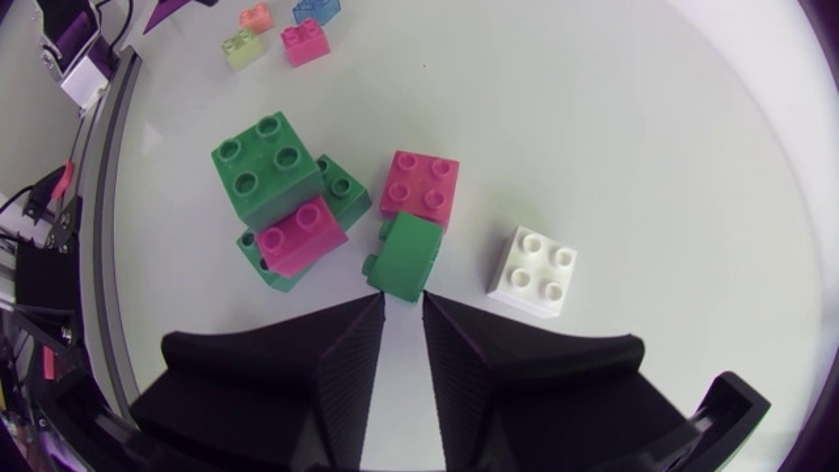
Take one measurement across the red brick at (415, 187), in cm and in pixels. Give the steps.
Real span ≈ 3.1 cm
Opposite edges: (386, 181), (453, 195)
Span in the image = √((453 − 386)² + (195 − 181)²) = 68 px
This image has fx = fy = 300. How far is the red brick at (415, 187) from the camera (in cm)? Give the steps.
Depth = focal length × real span ÷ span in the image = 300 × 3.1 ÷ 68 = 13.7 cm
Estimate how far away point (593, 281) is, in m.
0.132
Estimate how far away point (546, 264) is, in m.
0.119
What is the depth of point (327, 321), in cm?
6.7
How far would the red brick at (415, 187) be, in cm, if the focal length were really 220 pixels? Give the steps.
Depth = focal length × real span ÷ span in the image = 220 × 3.1 ÷ 68 = 10.0 cm
